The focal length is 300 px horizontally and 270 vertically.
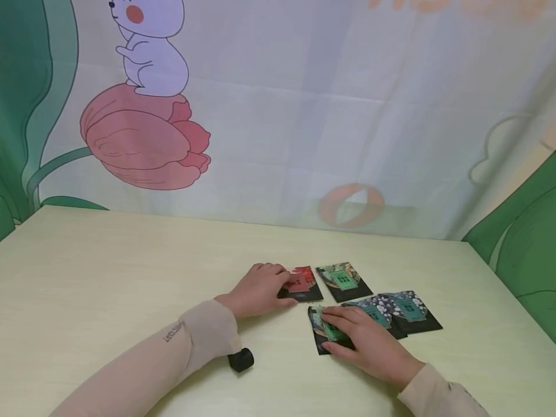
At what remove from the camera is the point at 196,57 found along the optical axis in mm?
475

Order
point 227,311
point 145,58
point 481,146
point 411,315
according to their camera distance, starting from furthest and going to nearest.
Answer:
point 481,146
point 411,315
point 145,58
point 227,311

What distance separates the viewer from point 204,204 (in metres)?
0.664

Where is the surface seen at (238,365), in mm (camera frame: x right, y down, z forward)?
(-52, 232, 398)

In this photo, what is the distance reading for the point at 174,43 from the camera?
1.511ft

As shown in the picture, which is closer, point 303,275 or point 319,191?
point 303,275

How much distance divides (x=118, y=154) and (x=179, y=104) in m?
0.175

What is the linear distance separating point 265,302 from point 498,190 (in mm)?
566

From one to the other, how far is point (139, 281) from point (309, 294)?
0.292 m

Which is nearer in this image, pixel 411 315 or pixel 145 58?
pixel 145 58

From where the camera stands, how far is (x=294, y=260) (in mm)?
612

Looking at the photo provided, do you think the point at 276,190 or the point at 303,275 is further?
the point at 276,190

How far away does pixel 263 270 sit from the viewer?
19.96 inches

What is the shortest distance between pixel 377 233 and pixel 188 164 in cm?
47.5

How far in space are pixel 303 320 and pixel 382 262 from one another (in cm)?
25.6

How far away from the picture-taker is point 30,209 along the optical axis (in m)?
0.624

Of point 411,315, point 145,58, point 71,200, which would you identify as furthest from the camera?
point 71,200

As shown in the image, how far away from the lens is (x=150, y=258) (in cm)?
55.3

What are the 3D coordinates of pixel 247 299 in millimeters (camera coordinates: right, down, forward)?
(-45, 151, 444)

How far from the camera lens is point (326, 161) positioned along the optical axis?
0.593 meters

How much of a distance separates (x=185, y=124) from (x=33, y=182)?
1.184ft

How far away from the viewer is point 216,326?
0.380 metres

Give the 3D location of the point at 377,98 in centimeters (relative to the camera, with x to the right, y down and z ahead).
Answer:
(17.1, -21.0, 51.6)
